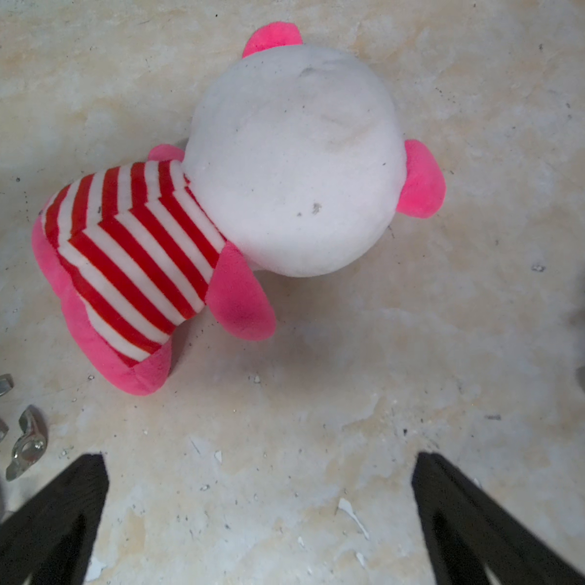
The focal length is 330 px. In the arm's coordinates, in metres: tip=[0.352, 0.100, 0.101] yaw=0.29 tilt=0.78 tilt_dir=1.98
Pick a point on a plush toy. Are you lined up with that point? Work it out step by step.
Plush toy: at (285, 187)
Spot straight below the gripper: (267, 439)
Offset right in the image ~ 0.012 m
Offset up in the image ~ 0.097 m
Image right, in the arm's axes = (cos(yaw), sin(yaw)) = (cos(0.29), sin(0.29)) = (0.958, 0.286)
Image up, in the arm's axes = (-sin(yaw), cos(yaw)) = (-0.286, 0.958)
Move = offset right * image right + offset up * image up = 0.012 * (0.958, 0.286) + 0.097 * (-0.286, 0.958) = (-0.016, 0.096) m
Target = tip + move = (0.352, 0.100) + (-0.016, 0.096) = (0.336, 0.196) m
Distance to move = sqrt((-0.016)**2 + 0.096**2) = 0.097 m
Lined up (within 0.02 m)? 0.097 >= 0.02, so no
